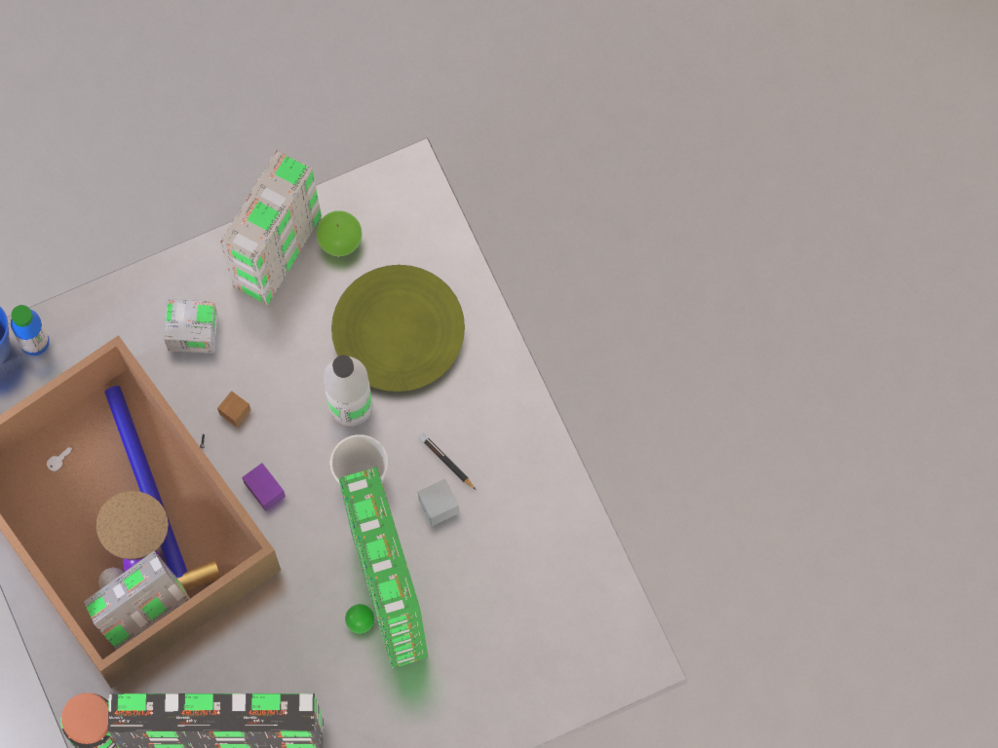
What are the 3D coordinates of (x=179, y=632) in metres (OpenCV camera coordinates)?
(-0.460, 0.373, 4.692)

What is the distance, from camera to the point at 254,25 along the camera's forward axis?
5829mm

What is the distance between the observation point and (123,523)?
4719 millimetres

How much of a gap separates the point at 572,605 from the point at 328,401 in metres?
0.46

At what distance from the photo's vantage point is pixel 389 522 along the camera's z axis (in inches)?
175.46

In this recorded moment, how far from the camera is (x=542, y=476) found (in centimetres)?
479.5

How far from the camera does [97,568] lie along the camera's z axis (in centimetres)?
476.1

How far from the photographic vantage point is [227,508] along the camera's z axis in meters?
4.77

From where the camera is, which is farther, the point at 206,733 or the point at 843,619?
the point at 843,619

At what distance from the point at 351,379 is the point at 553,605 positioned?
445 mm

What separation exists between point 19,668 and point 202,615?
2.939ft

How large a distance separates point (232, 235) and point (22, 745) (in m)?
1.19

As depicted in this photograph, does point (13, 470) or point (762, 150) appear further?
point (762, 150)

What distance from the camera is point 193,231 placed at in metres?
5.71

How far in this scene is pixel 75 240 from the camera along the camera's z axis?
5.71m

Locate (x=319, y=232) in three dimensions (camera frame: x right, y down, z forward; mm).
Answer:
(-269, -212, 4862)

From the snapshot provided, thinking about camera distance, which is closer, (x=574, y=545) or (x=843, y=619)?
(x=574, y=545)
